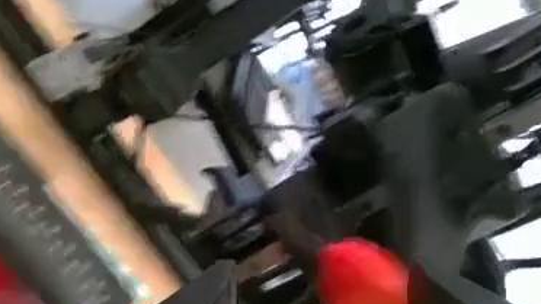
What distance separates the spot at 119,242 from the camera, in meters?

0.565 meters

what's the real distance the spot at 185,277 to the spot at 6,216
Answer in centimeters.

50.5 centimeters

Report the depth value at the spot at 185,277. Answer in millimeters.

646 millimeters

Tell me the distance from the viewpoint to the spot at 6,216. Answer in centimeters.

16.6 centimeters

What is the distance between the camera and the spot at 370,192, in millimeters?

193 millimeters

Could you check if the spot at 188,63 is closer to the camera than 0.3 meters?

no

